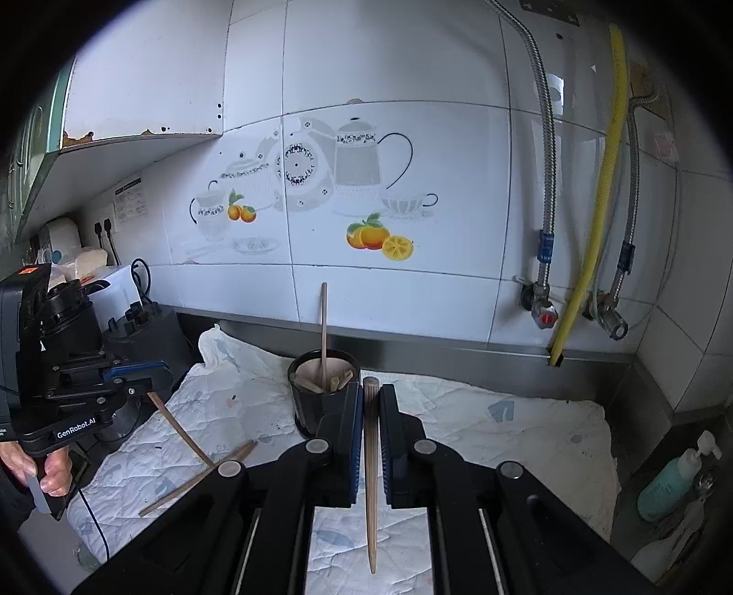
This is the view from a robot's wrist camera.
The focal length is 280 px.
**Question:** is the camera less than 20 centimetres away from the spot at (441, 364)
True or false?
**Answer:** False.

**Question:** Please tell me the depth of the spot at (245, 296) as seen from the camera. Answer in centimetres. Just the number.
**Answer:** 51.0

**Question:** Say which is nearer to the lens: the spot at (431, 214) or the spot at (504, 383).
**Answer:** spot at (431, 214)

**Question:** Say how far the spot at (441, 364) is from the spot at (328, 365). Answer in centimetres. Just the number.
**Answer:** 18.0

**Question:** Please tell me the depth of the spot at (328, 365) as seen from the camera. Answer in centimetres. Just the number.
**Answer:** 42.7

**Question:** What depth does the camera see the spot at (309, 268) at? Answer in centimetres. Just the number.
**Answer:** 44.8

